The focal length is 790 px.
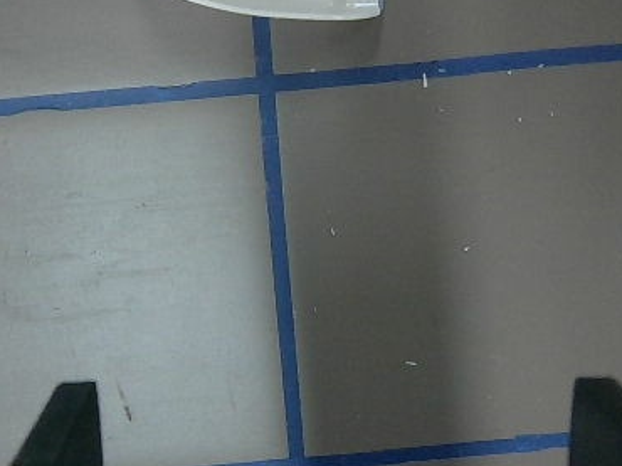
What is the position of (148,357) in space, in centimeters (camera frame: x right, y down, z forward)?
(-10.0, 7.6, 48.3)

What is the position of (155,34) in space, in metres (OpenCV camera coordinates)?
(-0.089, -0.113, 0.441)

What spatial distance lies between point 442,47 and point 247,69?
11.3 centimetres

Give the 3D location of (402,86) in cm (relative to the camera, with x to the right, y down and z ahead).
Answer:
(5.3, -8.5, 45.5)

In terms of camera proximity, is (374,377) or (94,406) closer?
(94,406)

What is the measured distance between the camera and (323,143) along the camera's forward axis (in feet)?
1.508

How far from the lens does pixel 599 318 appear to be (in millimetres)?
493

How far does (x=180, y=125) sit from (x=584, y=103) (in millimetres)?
236

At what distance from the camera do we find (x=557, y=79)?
0.459m

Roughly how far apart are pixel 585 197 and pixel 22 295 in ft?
1.124

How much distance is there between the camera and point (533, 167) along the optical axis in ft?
1.541

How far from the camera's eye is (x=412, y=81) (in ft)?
1.491

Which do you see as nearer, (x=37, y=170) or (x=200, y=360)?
(x=37, y=170)

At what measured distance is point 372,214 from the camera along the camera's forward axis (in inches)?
18.53

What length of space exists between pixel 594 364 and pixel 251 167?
0.245 meters

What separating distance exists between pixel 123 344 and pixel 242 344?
7.3 cm

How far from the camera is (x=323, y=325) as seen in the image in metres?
0.484

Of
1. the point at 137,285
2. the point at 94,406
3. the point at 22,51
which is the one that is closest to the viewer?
the point at 94,406

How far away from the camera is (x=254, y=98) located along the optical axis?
0.452m

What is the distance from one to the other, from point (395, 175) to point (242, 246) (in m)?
0.100

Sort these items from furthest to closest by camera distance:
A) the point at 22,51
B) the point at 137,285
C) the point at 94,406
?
the point at 137,285
the point at 22,51
the point at 94,406

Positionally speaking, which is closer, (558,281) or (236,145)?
(236,145)

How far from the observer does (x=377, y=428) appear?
1.645ft
